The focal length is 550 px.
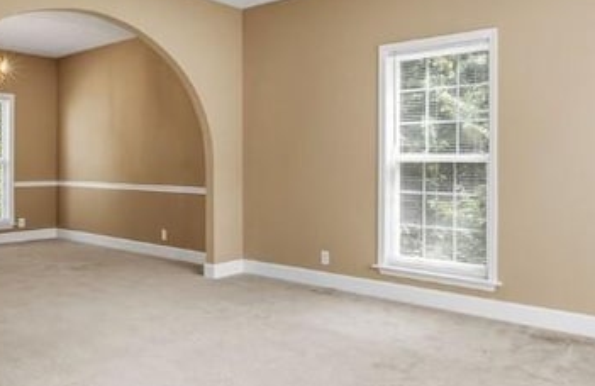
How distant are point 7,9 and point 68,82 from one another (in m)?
4.45

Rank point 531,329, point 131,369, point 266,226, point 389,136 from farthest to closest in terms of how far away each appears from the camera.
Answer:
1. point 266,226
2. point 389,136
3. point 531,329
4. point 131,369

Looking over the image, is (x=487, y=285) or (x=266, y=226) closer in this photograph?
(x=487, y=285)

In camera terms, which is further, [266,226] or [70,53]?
[70,53]

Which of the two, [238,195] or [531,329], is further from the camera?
[238,195]

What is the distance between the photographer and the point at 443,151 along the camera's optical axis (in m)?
4.24

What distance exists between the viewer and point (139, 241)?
23.1 feet

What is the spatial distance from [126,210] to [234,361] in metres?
4.46

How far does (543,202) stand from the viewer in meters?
3.67

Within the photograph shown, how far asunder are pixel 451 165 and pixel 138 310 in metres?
2.63

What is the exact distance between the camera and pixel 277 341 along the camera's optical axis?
11.6 feet

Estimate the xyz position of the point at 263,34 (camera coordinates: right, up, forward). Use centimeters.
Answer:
(-33, 157, 535)

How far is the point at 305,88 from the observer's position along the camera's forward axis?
5.02 m

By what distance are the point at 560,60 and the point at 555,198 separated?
934mm

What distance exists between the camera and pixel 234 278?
5347 mm

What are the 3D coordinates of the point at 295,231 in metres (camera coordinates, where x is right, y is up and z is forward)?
(-0.01, -0.35, 5.20)

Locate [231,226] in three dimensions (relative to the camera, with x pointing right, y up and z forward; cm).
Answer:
(-64, -32, 553)

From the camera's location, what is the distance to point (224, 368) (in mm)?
3110

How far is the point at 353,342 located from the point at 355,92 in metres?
2.16

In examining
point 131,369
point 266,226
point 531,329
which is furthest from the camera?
point 266,226

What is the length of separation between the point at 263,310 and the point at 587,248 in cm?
232

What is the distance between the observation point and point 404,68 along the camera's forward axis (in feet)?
14.5

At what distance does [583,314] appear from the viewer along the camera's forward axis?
3.53 m
